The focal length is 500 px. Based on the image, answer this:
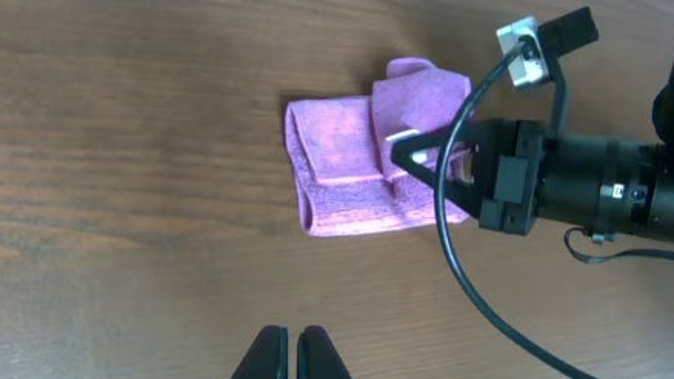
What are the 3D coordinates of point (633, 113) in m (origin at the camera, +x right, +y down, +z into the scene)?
(0.325, -0.085, 0.578)

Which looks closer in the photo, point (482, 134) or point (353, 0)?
point (482, 134)

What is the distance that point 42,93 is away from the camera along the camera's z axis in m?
0.327

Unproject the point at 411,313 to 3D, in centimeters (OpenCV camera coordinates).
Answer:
(5.7, 9.7, 40.4)

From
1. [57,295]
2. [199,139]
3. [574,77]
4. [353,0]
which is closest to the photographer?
[57,295]

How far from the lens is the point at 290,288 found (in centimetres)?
36.7

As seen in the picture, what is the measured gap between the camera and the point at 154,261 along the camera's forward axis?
33.2cm

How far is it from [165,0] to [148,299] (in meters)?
0.230

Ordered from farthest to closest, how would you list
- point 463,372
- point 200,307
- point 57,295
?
point 463,372 → point 200,307 → point 57,295

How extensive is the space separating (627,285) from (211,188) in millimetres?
407

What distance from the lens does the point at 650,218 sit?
11.33 inches

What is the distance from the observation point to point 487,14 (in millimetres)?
524

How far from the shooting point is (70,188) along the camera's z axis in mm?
320

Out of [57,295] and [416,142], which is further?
[416,142]

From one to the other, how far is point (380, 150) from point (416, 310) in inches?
5.18

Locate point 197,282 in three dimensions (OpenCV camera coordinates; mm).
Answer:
(-97, 64, 341)

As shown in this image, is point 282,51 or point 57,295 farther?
point 282,51

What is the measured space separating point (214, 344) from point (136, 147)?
148 mm

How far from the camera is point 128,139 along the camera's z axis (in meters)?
0.344

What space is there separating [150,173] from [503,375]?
323 millimetres

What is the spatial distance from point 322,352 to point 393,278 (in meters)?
0.330

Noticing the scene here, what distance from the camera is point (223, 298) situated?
34.6 cm

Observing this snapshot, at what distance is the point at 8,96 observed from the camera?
317mm
